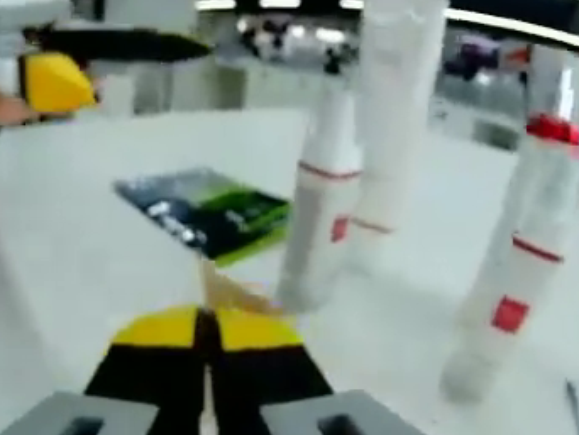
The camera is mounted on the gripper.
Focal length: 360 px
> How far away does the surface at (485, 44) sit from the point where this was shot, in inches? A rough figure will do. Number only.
155
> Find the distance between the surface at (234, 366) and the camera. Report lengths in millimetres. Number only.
82
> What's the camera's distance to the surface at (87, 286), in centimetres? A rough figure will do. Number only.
19
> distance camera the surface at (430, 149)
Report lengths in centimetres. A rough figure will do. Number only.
72
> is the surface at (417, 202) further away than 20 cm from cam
yes
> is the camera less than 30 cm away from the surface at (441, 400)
yes
